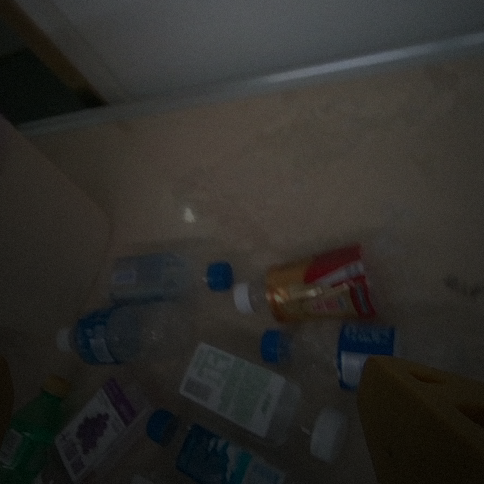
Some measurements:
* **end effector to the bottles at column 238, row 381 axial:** 8 inches.
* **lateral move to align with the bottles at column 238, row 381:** 2 inches to the right.
